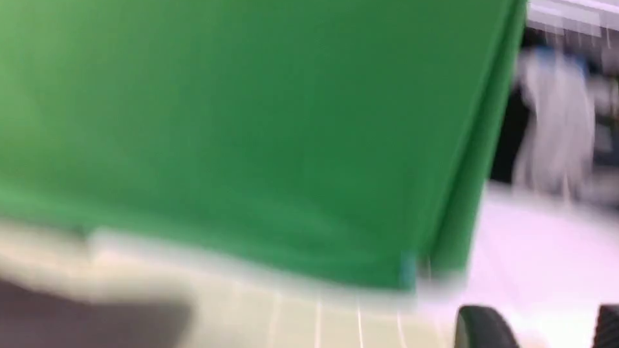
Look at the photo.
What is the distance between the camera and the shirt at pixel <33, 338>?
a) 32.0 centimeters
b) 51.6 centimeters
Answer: b
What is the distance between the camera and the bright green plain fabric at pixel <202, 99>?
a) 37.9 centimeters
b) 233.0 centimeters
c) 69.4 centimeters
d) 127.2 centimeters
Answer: c
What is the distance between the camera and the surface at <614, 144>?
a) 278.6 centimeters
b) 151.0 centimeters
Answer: b
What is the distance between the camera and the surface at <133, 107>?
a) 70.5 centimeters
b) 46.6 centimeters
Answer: a
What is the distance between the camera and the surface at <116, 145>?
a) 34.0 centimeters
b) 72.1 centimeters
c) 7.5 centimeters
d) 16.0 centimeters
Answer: b
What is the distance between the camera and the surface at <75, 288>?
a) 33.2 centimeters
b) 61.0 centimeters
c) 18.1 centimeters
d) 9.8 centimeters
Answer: b
